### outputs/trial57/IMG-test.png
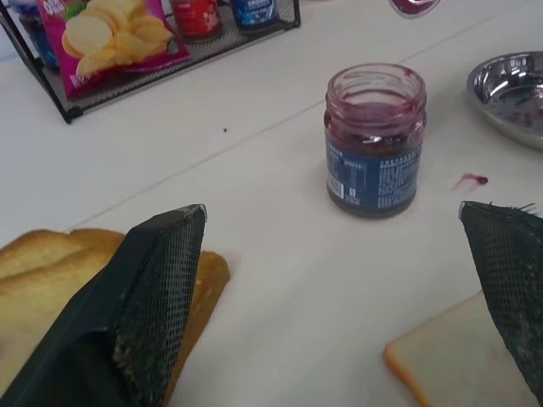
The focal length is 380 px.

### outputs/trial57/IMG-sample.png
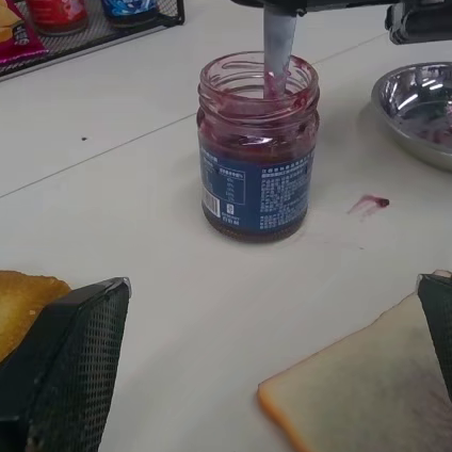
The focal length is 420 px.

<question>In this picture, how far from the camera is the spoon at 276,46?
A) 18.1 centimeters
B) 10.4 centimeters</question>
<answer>A) 18.1 centimeters</answer>
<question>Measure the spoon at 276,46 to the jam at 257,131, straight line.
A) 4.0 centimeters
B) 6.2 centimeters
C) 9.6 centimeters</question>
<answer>A) 4.0 centimeters</answer>
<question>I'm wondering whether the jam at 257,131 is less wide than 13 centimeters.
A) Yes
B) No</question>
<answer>A) Yes</answer>
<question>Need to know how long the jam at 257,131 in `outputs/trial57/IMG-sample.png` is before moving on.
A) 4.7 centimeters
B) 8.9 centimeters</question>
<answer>B) 8.9 centimeters</answer>
